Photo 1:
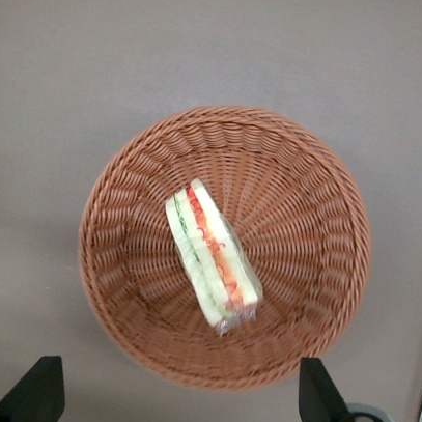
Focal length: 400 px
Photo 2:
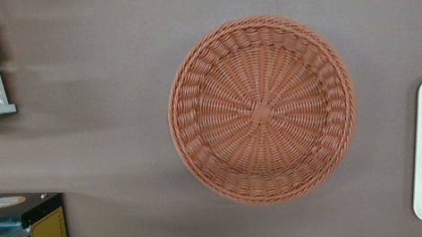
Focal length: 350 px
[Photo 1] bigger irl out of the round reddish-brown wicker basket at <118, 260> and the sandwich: the round reddish-brown wicker basket
